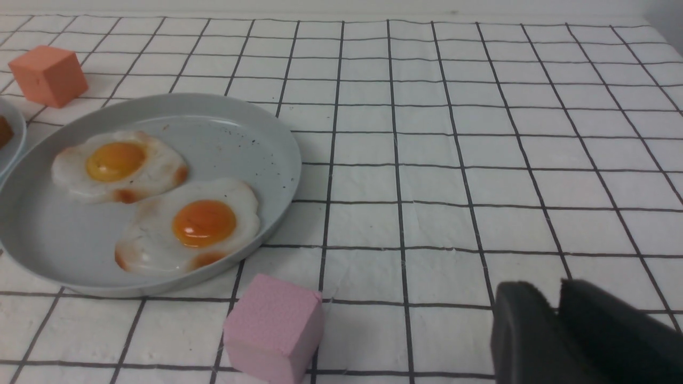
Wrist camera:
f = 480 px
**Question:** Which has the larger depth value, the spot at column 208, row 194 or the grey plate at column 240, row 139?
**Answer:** the grey plate at column 240, row 139

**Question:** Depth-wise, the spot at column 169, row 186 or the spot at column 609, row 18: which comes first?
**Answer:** the spot at column 169, row 186

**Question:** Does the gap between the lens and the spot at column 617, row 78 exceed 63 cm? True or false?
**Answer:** false

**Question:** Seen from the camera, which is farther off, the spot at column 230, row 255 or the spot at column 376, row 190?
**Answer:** the spot at column 376, row 190

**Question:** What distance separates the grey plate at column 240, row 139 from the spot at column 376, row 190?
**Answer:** 11.5 cm

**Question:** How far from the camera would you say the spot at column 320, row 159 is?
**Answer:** 35.5 cm

